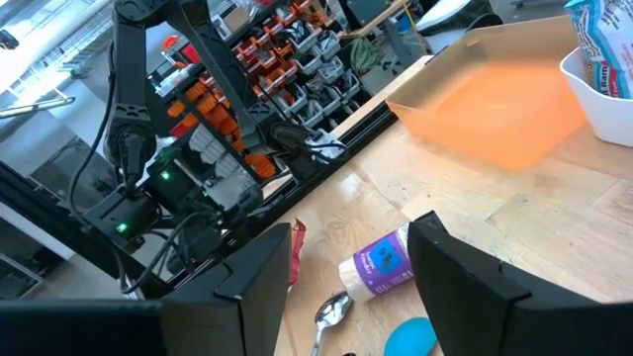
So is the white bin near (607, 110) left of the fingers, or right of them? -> Pretty sure it's right.
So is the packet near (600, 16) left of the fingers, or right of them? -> Pretty sure it's right.
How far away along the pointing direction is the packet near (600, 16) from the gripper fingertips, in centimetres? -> The packet near (600, 16): 17.5 centimetres.
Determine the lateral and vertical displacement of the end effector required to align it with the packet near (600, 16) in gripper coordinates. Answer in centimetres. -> Move the gripper 20.5 centimetres to the right and 8.8 centimetres up.
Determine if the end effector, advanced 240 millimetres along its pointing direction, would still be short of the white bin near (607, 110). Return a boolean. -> false
